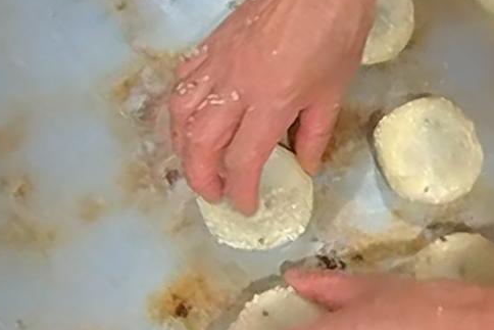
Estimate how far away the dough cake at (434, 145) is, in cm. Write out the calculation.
Endpoints: (373, 151), (483, 151)
Actual size: about 6.3 cm
Apparent size = 483 - 373 = 110 px
Focal length: about 680 px
Distance from the camera = focal length * actual size / apparent size = 680 * 6.3 / 110 = 38.9 cm
